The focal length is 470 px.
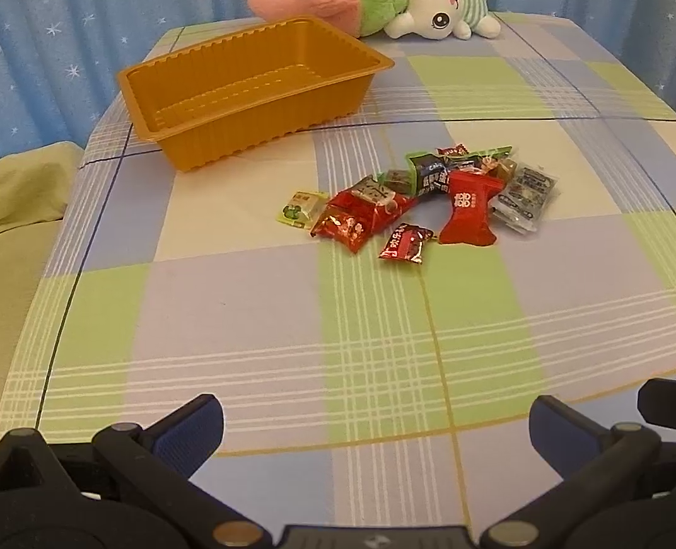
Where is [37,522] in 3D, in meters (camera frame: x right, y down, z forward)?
(-0.048, 0.038, 0.055)

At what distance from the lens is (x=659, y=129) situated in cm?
50.9

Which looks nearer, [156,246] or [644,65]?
[156,246]

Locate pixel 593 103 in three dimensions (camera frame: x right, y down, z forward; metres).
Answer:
(0.345, -0.239, 0.546)

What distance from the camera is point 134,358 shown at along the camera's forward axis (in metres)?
0.332

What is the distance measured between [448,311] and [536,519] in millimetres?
291

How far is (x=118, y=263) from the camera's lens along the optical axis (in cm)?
39.7

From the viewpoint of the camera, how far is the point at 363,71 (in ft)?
1.513

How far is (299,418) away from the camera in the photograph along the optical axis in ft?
0.978

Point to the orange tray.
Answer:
(252, 89)

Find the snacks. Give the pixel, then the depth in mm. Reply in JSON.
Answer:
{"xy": [429, 175], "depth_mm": 401}

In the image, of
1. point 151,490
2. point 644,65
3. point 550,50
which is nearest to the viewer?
point 151,490

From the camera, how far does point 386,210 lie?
389 millimetres

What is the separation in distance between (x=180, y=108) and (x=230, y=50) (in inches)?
3.94

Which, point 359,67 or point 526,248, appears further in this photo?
point 359,67

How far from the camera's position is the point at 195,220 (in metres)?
0.426

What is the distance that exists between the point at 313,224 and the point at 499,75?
386 mm

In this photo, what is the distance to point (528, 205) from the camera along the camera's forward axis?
389 mm

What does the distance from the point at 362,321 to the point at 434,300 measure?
58mm
